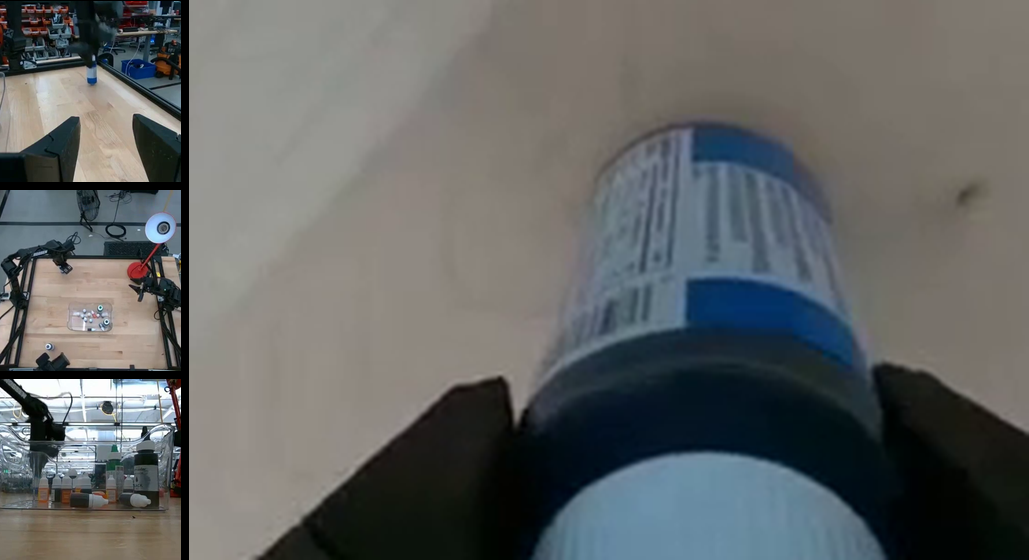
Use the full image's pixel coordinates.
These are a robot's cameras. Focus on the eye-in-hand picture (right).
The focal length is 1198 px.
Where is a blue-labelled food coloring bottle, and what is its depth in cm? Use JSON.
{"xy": [696, 461], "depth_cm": 8.0}
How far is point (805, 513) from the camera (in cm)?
7.7
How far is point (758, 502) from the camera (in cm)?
7.7
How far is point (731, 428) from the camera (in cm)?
8.3
